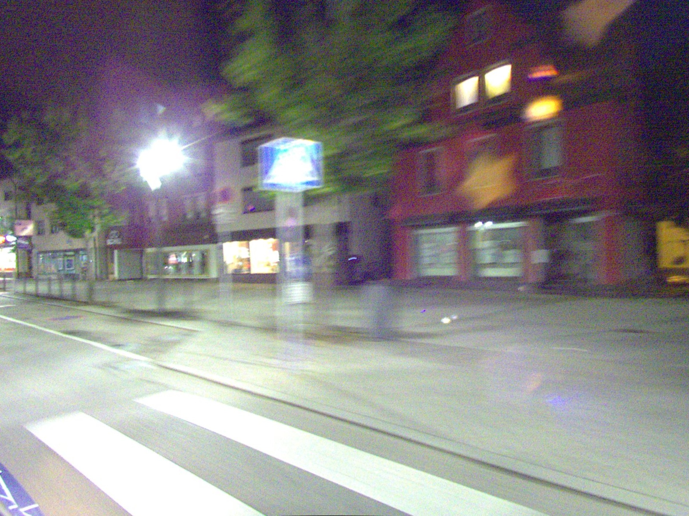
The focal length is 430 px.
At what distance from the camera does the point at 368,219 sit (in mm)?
23511

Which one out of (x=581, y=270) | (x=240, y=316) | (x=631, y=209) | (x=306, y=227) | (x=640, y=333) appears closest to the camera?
(x=640, y=333)

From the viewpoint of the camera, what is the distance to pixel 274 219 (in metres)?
24.3

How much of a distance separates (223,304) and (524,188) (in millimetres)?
11547

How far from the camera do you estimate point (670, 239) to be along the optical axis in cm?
3211

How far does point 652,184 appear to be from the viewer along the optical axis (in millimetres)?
21767

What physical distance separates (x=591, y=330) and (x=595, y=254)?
9.14 metres

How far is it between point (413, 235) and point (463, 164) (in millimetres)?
3726

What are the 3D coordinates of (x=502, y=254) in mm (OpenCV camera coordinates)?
(6164, -120, 16878)

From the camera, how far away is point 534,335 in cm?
830

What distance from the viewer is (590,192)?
557 inches

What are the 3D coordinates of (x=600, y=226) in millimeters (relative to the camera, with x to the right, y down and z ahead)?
(8187, -978, 13937)

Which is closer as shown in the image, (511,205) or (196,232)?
(511,205)

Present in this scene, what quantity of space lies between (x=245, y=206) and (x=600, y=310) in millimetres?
19393

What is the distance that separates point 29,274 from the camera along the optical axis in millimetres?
43748

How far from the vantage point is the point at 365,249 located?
75.9 feet

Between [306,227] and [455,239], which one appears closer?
[455,239]

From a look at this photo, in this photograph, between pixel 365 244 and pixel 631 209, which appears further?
pixel 365 244

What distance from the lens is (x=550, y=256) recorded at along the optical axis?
53.2 ft

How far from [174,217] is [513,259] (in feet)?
73.2

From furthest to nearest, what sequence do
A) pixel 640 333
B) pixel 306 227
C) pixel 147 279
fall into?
1. pixel 147 279
2. pixel 306 227
3. pixel 640 333

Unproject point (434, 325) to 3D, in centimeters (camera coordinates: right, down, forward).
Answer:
(203, 148, 975)

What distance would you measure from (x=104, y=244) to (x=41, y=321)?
26600mm
